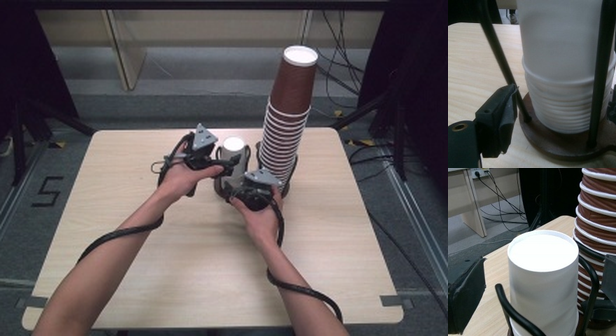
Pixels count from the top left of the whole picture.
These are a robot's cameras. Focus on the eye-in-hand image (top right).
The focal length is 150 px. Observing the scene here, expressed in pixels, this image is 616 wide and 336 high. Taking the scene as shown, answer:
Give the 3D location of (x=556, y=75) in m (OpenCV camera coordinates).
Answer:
(0.016, -0.006, 0.099)

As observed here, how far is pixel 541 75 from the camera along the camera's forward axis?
0.105 m

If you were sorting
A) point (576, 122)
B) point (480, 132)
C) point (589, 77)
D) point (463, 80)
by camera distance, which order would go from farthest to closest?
point (463, 80) > point (576, 122) > point (589, 77) > point (480, 132)

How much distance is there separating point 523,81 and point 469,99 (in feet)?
0.253

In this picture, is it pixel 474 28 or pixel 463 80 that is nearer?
pixel 463 80

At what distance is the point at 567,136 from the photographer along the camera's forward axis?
0.134m

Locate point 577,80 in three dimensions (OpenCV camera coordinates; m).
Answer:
(0.030, -0.002, 0.097)

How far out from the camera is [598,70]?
0.075m

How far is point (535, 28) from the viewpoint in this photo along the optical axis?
0.087 metres

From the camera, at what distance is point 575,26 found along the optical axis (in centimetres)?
7.8

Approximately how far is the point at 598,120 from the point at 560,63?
43 mm

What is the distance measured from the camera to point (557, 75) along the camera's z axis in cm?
9.9

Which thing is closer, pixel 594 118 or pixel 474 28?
pixel 594 118

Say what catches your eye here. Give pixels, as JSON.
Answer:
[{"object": "black wire holder", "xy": [597, 70]}]

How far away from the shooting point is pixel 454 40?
397mm

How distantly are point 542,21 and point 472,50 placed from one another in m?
0.293

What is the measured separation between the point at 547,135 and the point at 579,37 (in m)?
0.094

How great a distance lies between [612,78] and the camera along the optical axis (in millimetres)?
103
